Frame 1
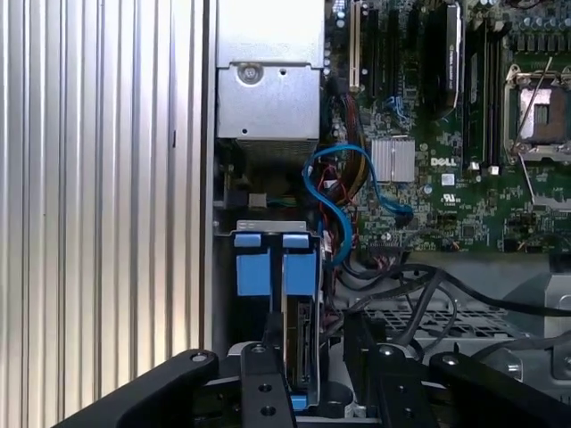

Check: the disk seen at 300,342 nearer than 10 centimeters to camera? Nope.
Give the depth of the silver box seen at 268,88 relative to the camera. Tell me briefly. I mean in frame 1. Somewhere near 21.3 centimeters.
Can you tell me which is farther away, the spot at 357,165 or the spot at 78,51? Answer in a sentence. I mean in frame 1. It's the spot at 78,51.
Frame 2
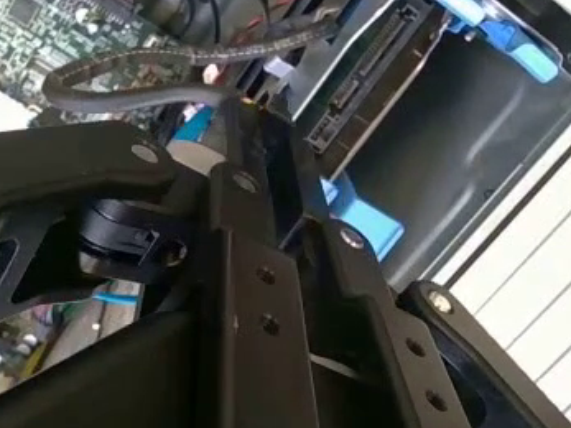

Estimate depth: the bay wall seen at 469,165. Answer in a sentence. I'd say 24.7 centimeters.
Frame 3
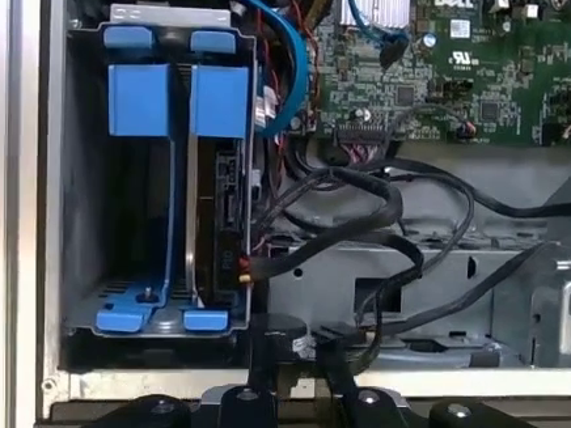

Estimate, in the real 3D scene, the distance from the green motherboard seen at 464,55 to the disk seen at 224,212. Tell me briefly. Roughly 23.0 centimeters.
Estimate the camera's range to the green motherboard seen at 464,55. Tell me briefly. Maybe 34.6 centimeters.
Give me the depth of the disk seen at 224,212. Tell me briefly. Roughly 19.8 centimeters from the viewpoint.
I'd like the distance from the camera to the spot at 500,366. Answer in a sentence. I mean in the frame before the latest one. The spot at 500,366 sits about 11.1 centimeters away.
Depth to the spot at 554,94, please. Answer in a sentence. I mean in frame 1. I'd say 35.9 centimeters.
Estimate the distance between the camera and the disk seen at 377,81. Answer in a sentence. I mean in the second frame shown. Its depth is about 21.0 centimeters.
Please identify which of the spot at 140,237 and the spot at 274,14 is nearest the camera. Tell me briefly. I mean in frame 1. Going with the spot at 274,14.
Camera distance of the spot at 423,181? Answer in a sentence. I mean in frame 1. Its depth is about 35.7 centimeters.
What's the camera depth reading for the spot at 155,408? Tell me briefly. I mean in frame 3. Roughly 10.4 centimeters from the viewpoint.
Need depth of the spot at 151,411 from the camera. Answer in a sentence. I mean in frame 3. That's 10.3 centimeters.
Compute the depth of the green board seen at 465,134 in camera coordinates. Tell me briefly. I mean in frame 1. Somewhere near 35.8 centimeters.
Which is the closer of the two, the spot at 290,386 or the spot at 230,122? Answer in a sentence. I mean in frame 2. The spot at 290,386 is closest.
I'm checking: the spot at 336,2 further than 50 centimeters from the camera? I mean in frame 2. Nope.
